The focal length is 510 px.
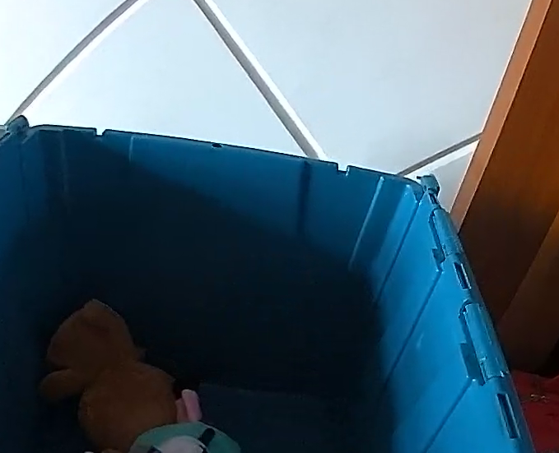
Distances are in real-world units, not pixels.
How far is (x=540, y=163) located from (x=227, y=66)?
1.347 ft

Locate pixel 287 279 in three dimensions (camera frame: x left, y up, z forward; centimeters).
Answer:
(-0.8, -5.3, 50.1)

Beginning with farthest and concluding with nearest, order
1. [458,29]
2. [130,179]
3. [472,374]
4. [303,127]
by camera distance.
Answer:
[303,127] > [458,29] > [130,179] > [472,374]

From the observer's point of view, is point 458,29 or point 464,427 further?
point 458,29

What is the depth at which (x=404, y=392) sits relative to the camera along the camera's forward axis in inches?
13.57

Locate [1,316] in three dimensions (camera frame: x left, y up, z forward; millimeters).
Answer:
(248, -67, 394)

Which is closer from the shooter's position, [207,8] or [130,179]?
[130,179]

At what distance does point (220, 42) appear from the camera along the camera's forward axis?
630mm

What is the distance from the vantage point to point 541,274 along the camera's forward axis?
0.589 meters

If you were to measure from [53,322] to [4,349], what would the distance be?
0.097 metres

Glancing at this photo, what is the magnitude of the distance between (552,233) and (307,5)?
1.383 ft

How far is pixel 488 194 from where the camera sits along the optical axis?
575 millimetres

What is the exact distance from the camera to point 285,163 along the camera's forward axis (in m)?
0.451

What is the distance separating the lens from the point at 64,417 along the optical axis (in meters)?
0.461

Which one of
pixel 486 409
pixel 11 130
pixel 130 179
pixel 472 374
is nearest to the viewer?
pixel 486 409

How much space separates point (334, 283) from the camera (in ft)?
1.642

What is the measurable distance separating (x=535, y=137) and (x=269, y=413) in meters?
0.442

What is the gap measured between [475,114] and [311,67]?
225 millimetres

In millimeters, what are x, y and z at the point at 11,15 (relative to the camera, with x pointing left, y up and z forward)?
(394, 322, 621)

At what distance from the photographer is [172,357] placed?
54.6 centimetres

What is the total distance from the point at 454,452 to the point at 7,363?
1.248 ft

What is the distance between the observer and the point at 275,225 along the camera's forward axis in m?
0.477
